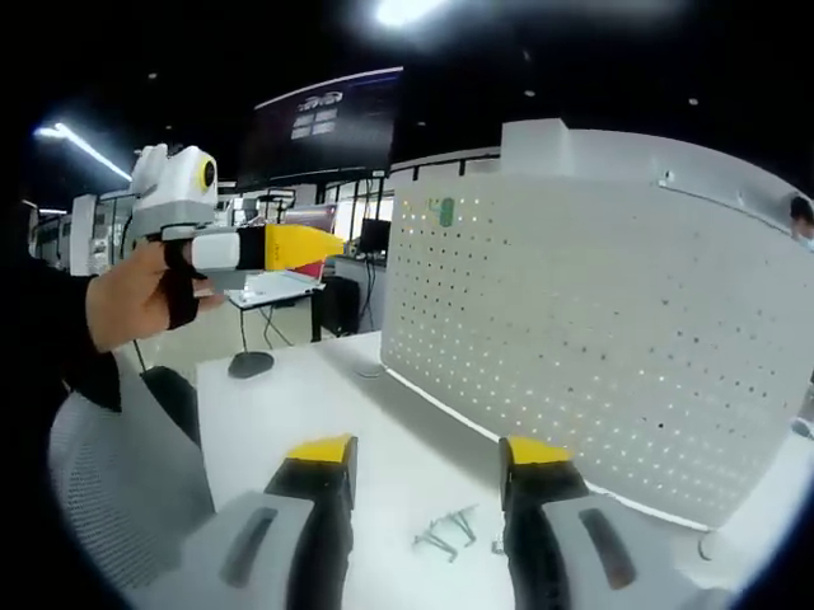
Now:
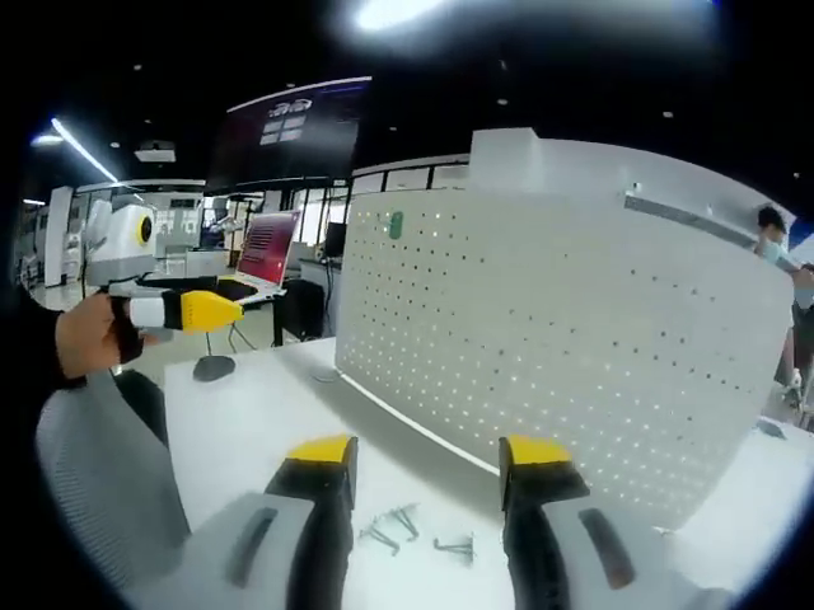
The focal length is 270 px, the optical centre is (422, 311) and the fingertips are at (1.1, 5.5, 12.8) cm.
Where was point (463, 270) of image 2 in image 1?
[505, 256]
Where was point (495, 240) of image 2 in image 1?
[535, 225]
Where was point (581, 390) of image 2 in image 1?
[624, 375]
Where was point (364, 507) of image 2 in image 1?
[418, 511]
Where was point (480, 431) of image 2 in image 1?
[536, 426]
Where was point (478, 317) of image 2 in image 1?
[522, 303]
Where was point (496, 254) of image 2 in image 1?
[537, 239]
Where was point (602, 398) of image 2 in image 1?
[644, 383]
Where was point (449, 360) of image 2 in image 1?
[506, 352]
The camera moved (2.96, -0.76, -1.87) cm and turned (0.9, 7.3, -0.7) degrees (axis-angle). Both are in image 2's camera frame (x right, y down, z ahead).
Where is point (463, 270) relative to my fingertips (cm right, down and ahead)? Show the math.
In image 1: (505, 256)
Lens distortion: too large to triangulate
Depth by eye ≈ 33.9 cm
Right of the camera ≈ 5.3 cm
Down from the camera ≈ -5.3 cm
From the fingertips = (right, down, depth) - fingertips = (5.3, -5.3, 33.9) - (1.1, 5.5, 12.8) = (4.2, -10.8, 21.1) cm
Between the fingers? no
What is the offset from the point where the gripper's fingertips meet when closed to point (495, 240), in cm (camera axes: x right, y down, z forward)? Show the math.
In image 1: (535, 225)
Lens distortion: too large to triangulate
Depth by eye ≈ 30.7 cm
Right of the camera ≈ 8.8 cm
Down from the camera ≈ -8.5 cm
From the fingertips = (right, down, depth) - fingertips = (8.8, -8.5, 30.7) - (1.1, 5.5, 12.8) = (7.7, -14.0, 17.9) cm
Between the fingers? no
